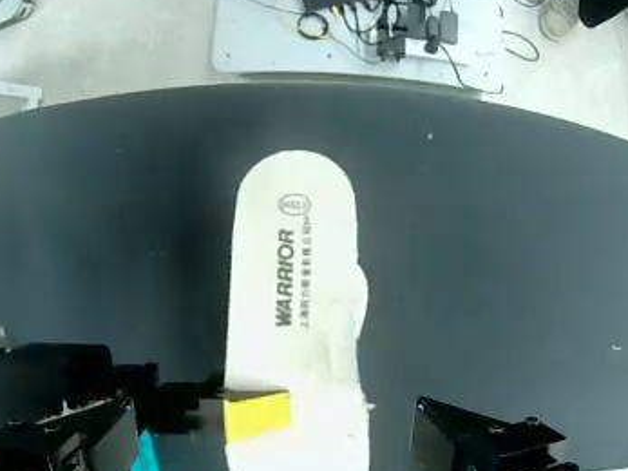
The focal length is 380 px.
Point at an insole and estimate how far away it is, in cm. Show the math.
Position in the image: (297, 281)
Endpoints: (227, 352), (357, 352)
Size in pixels = 357 - 227 = 130 px
Physical size ~ 7.0 cm
Depth = focal length * physical size / size in pixels = 380 * 7.0 / 130 = 20.5 cm
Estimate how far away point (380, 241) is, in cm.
32.0
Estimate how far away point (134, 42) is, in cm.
105.2
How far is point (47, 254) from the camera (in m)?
0.416
